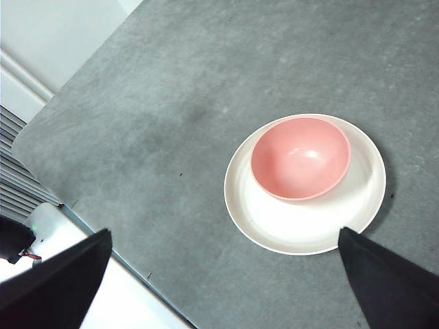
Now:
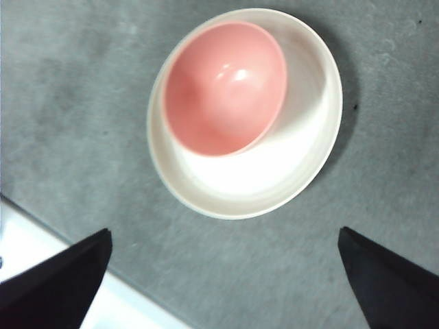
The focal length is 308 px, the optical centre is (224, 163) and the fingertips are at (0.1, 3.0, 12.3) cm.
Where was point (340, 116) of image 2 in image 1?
[382, 197]
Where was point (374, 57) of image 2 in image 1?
[408, 165]
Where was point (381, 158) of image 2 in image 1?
[408, 235]
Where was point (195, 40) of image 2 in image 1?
[285, 122]
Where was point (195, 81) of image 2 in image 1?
[275, 150]
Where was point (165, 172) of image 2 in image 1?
[231, 210]
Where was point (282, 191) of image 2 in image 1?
[327, 243]
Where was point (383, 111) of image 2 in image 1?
[412, 202]
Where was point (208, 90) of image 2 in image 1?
[281, 158]
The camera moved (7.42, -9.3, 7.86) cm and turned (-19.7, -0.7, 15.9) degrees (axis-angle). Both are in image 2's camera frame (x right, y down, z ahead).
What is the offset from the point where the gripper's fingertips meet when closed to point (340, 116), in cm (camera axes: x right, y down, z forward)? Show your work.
Same point in image 1: (382, 197)
Lens distortion: small
With the camera's turn undone = (382, 197) rotated by (19.7, 0.7, -15.9) degrees = (383, 42)
Shift in y = 42 - 116 = -74 px
Pixels from centre = 42 - 163 = -121 px
Depth = (focal length · move down - pixels from centre · move ahead) / shift = (308 · (-9.3) - (-121) · 7.86) / (-74) = (-2864.4 - (-951.06)) / (-74) = -1913.34 / (-74) = 25.9 cm
Right of the camera = (x - centre x) · depth / focal length = (340 - 224) · 25.9 / 308 = 9.8 cm
Down from the camera = (y - centre y) · depth / focal length = (116 - 163) · 25.9 / 308 = -4.0 cm
Offset = (right, down, depth) - fingertips = (9.8, -4.0, 25.9) - (0.1, 3.0, 12.3) = (9.7, -7.0, 13.6) cm
Between the fingers? no
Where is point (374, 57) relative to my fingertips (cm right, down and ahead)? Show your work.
Same point in image 1: (408, 165)
Lens distortion: small
With the camera's turn undone = (408, 165) rotated by (19.7, 0.7, -15.9) degrees = (407, -2)
Shift in y = -2 - 57 = -59 px
Pixels from centre = -2 - 163 = -165 px
Depth = (focal length · move down - pixels from centre · move ahead) / shift = (308 · (-9.3) - (-165) · 7.86) / (-59) = (-2864.4 - (-1296.9)) / (-59) = -1567.5 / (-59) = 26.6 cm
Right of the camera ≈ 12.8 cm
Down from the camera ≈ -9.1 cm
Offset = (right, down, depth) - fingertips = (12.8, -9.1, 26.6) - (0.1, 3.0, 12.3) = (12.7, -12.1, 14.3) cm
Between the fingers? no
